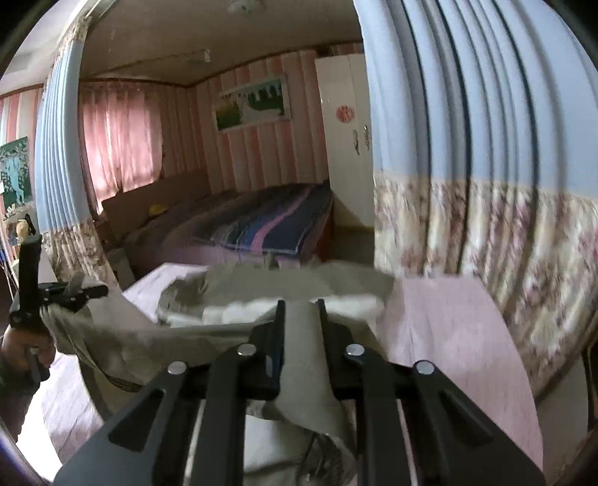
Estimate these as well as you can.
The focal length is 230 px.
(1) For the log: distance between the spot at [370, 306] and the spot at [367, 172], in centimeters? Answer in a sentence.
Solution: The estimated distance from the spot at [367, 172] to the spot at [370, 306] is 235 centimeters.
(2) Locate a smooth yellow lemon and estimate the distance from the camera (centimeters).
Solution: I can't find the smooth yellow lemon in this picture.
